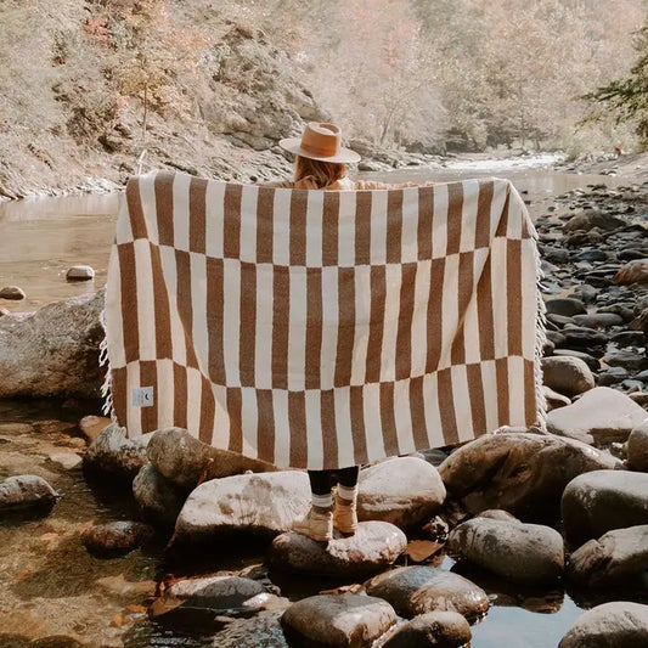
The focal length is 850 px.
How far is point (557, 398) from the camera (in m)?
5.559
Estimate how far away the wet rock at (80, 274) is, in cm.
1099.2
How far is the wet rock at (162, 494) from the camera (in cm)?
422.7
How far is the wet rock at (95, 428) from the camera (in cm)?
552.7
